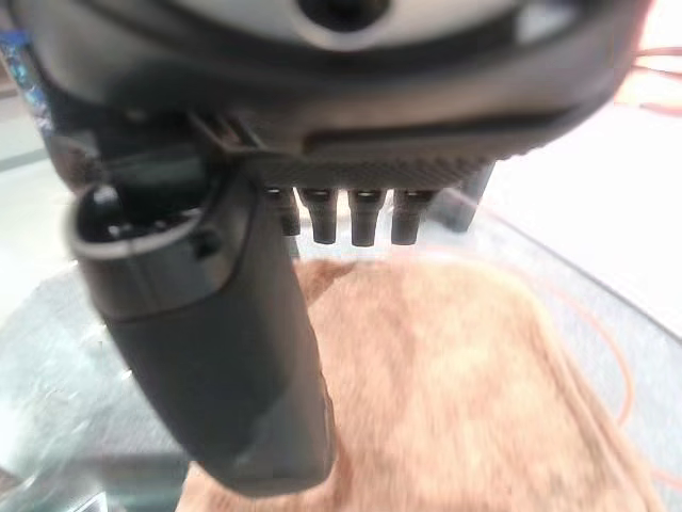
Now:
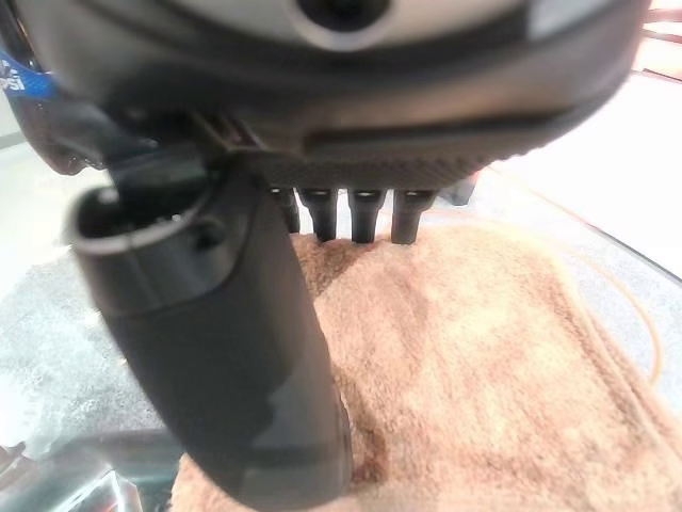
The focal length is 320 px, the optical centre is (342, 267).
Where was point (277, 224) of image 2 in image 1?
on the gripper
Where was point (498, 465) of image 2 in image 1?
[471, 497]
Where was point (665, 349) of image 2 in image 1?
[637, 389]
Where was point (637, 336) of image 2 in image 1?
[611, 376]
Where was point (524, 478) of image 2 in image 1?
[494, 510]
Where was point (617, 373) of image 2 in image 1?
[586, 413]
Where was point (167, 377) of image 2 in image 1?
on the gripper
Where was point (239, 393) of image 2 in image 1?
on the gripper
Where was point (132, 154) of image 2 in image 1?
on the gripper
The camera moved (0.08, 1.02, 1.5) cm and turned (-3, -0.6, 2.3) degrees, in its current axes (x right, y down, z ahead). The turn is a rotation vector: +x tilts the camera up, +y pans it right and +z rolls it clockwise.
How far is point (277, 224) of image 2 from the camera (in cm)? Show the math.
Same point in image 1: it moves with the camera, so can't triangulate
Depth ~ 6.2 cm
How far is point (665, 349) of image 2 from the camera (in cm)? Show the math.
Same point in image 1: (637, 389)
Lens distortion: small
Corrected for the turn = (637, 389) rotated by (3, 0.6, -2.3) degrees = (642, 359)
Parallax in x = 642 - 665 = -23 px
Pixels from centre = 642 - 342 = 300 px
Depth = (focal length * move right - pixels from centre * move ahead) / parallax = (320 * 0.08 - 300 * 1.5) / (-23) = (25.6 - 450) / (-23) = -424.4 / (-23) = 18.5 cm
